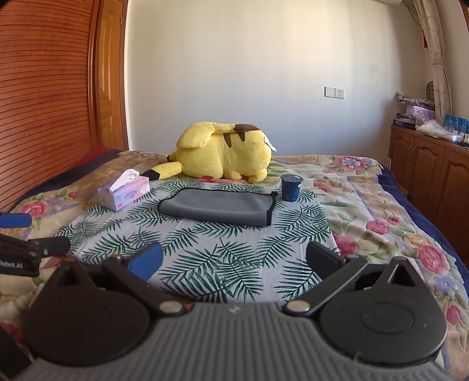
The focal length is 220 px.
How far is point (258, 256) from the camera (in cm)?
39.3
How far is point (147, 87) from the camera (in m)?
1.72
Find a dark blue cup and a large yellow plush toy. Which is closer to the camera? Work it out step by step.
Dark blue cup: pixel (290, 181), depth ≈ 59.0 cm
Large yellow plush toy: pixel (215, 150), depth ≈ 80.4 cm
Depths: 59.0 < 80.4
Answer: dark blue cup
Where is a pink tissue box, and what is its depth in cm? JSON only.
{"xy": [114, 200], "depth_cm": 52.4}
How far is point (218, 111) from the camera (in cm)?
171.8
